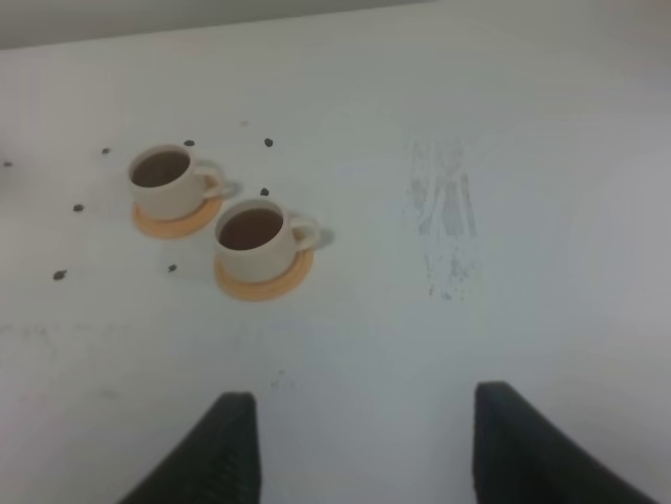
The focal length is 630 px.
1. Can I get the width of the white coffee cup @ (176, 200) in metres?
0.056 m
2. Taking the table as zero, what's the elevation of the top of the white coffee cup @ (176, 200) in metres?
0.040 m
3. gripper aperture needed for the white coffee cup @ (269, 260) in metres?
0.057 m
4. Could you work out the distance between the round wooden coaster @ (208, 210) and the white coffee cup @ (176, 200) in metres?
0.031 m
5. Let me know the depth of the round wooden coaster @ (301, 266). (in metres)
0.458 m
